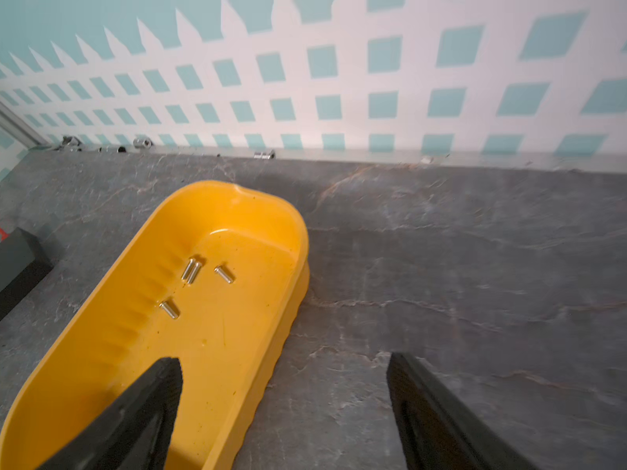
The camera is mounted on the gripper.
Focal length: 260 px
1. The screws at (193, 273) — depth? In millimetres, please. No need to be exact.
275 millimeters.
2. Need depth of the surface at (392, 57) from the camera. In millimetres, please. No need to be exact.
266 millimeters.
3. how far the screws at (193, 273) from the surface at (348, 429)
In millimetres, please. No need to be exact.
197 millimeters.
4. How far does the surface at (298, 46) lie from the point of view of this shot? In millimetres, please. No need to be exact.
275 millimeters.
5. Compute the depth of the surface at (520, 413) in camera coordinates. In millimetres, please. No need to be exact.
185 millimeters.
6. how far away is the surface at (348, 429) from the camera in this shot
In millimetres, please. No need to be exact.
193 millimeters.
7. Find the depth of the surface at (243, 222). In millimetres, please. No need to be exact.
281 millimeters.
